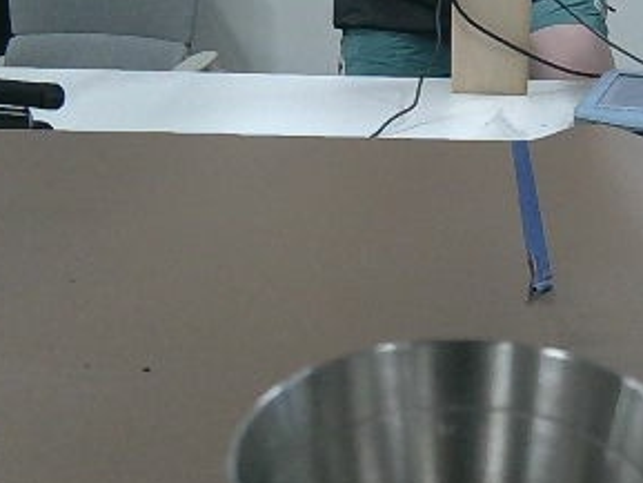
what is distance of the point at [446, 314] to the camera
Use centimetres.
approximately 41.3 centimetres

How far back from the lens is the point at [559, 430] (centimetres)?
approximately 12.4 centimetres

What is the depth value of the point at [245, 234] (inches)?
approximately 20.0 inches

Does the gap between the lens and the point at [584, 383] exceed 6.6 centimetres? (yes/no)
yes

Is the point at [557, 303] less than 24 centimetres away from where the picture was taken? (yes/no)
no

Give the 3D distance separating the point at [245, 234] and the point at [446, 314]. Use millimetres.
approximately 133 millimetres

